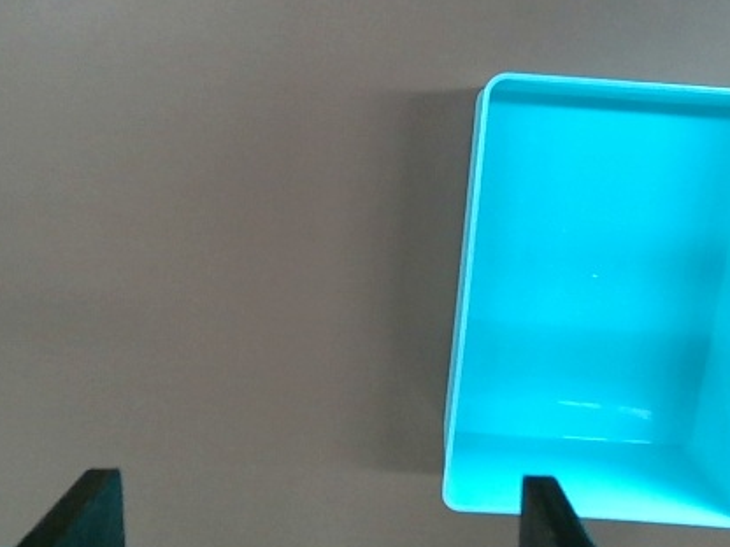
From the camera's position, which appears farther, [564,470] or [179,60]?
[564,470]

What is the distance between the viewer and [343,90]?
1.740 feet

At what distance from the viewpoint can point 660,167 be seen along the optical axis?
0.540 m

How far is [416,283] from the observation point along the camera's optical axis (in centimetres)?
57.3

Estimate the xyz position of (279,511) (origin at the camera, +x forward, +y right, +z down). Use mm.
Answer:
(636, -78, 218)

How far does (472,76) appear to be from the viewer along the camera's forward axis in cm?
52.5

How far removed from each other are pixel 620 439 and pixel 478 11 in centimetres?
38.8

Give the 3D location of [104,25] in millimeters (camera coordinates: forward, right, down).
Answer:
(521, -204, -194)

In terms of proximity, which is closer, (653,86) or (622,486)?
(653,86)

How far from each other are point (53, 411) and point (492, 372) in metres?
0.391

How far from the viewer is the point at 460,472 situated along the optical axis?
21.96 inches

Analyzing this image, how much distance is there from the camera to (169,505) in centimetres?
63.8

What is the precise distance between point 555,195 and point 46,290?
435mm

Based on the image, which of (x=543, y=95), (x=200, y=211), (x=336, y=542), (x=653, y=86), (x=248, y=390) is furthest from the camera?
(x=336, y=542)

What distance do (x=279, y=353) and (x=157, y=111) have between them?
0.226 metres

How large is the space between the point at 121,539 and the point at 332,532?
517 millimetres

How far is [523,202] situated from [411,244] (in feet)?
0.321

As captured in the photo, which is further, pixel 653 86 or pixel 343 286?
pixel 343 286

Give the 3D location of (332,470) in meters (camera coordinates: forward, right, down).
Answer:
(0.623, -0.029, 0.178)

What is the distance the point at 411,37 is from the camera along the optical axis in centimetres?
51.8

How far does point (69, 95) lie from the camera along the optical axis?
53.6cm

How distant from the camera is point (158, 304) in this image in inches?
22.96

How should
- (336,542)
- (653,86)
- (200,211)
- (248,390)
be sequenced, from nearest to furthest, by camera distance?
(653,86) < (200,211) < (248,390) < (336,542)
